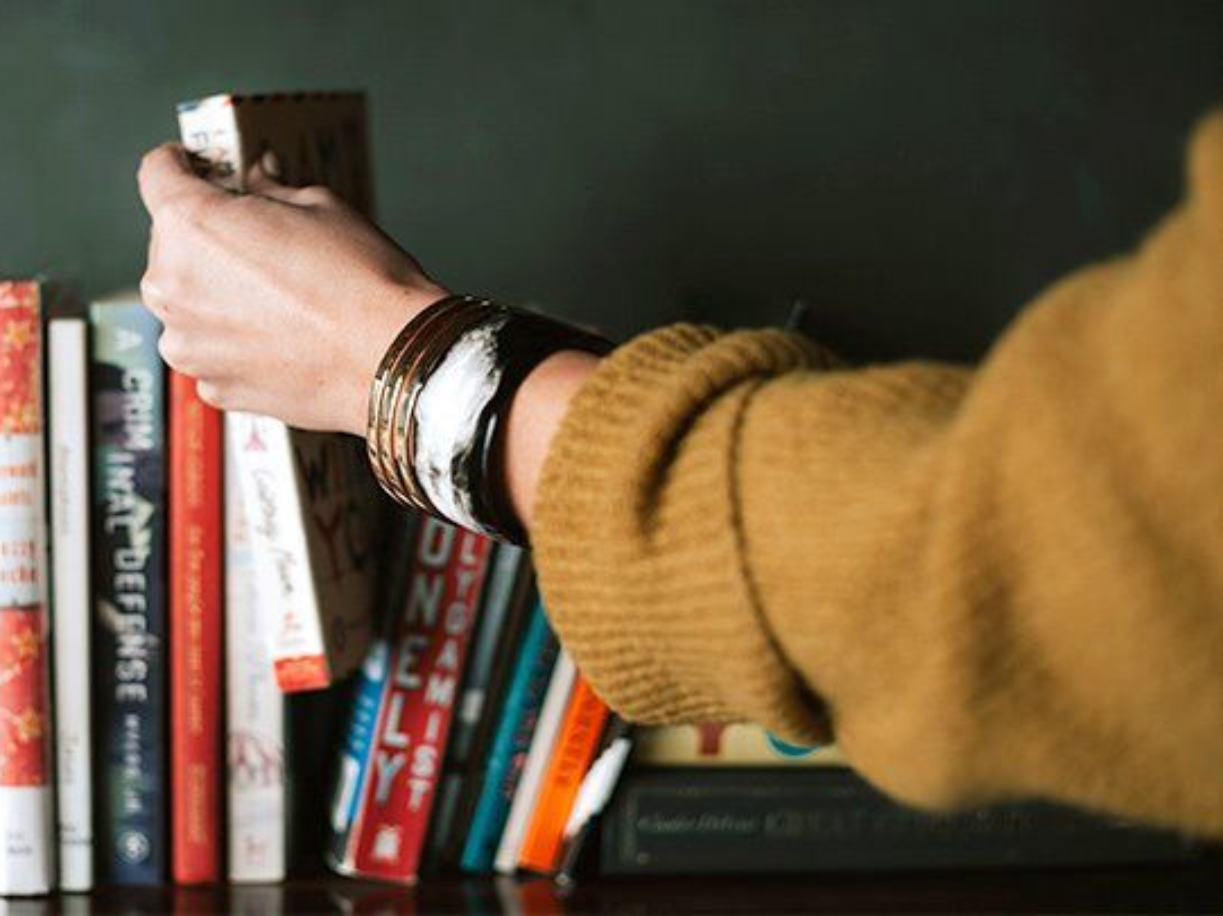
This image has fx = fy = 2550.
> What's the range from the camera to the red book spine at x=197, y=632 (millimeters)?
941
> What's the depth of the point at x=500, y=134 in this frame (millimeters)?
1061
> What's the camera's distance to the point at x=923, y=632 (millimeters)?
604
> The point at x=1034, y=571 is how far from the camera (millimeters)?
593
